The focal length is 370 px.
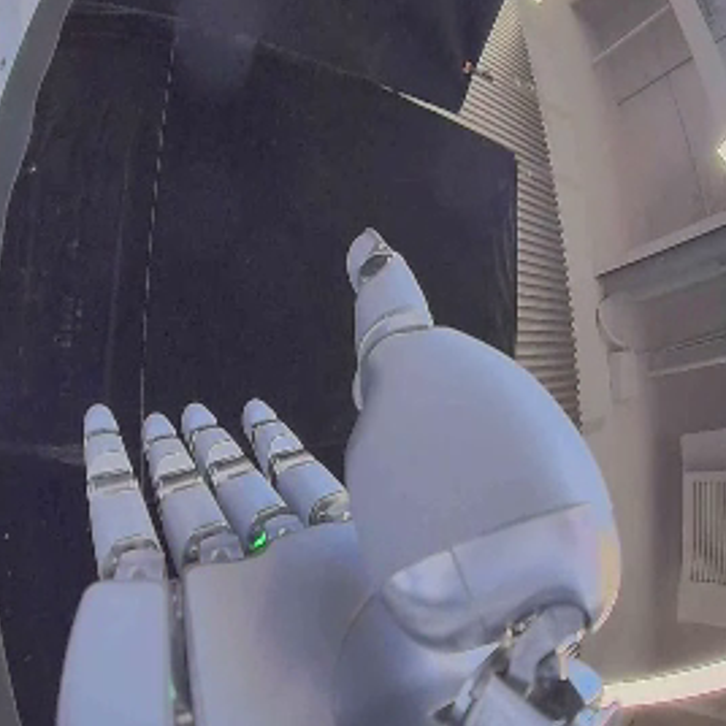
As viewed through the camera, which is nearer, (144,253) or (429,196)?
(144,253)

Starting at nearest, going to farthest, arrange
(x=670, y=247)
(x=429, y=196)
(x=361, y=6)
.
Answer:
(x=361, y=6) → (x=429, y=196) → (x=670, y=247)

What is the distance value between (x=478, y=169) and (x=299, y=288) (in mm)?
733

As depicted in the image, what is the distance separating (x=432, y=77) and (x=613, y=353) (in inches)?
52.21

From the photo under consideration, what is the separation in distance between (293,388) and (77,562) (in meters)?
0.598

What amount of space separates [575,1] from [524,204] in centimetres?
167.6

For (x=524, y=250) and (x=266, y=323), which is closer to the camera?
(x=266, y=323)

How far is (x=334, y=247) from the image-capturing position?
900mm

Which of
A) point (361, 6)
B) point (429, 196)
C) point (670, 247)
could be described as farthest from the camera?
point (670, 247)

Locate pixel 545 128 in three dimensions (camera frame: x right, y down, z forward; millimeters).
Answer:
(853, -850, 1407)

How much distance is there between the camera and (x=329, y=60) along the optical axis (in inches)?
34.15

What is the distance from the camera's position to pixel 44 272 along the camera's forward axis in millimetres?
597

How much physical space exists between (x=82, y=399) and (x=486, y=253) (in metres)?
1.184

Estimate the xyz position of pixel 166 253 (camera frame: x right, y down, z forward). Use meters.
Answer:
(-0.436, -0.184, 0.722)

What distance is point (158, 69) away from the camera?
2.180ft

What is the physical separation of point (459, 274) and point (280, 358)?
587 mm

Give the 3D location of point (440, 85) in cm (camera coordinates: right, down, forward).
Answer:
(25.2, -71.6, 102.0)

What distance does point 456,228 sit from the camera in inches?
42.81

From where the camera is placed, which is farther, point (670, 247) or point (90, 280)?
point (670, 247)

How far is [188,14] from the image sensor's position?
2.139ft

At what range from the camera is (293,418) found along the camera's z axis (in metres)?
0.857

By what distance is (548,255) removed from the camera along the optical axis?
1.314 meters

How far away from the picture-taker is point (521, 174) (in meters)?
1.269
